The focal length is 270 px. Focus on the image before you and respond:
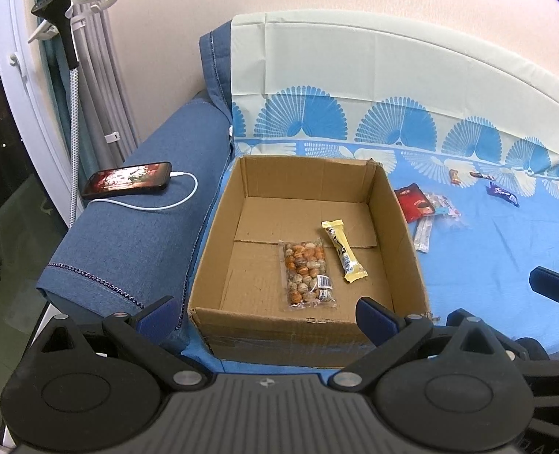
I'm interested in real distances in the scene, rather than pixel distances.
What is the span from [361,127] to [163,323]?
2.561ft

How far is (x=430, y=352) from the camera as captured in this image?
8.1 centimetres

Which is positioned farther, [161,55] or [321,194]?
[161,55]

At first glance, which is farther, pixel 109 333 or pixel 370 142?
pixel 370 142

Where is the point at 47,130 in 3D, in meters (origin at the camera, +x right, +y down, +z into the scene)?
(-0.881, -0.380, 0.707)

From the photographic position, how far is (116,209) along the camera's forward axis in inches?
14.39

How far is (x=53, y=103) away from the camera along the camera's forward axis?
24.29 inches

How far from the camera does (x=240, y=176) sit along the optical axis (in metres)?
0.542

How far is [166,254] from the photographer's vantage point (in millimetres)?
372

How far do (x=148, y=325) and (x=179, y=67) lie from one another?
3.330ft

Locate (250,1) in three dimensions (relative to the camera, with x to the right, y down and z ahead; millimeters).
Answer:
(-87, -735, 655)

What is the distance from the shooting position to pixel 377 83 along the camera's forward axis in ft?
2.192

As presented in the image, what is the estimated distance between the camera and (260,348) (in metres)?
0.321

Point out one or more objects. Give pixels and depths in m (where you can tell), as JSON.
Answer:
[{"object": "yellow wrapped bar", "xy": [342, 250], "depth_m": 0.444}, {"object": "open cardboard box", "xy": [306, 208], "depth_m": 0.564}, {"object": "phone", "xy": [128, 179], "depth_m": 0.405}, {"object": "red packet", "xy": [416, 204], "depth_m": 0.578}, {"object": "purple bar", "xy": [503, 194]}]

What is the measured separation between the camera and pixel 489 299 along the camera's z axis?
0.398 metres

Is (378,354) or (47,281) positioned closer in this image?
(378,354)

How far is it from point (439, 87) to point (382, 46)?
0.218 m

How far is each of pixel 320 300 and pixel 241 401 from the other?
35.0cm
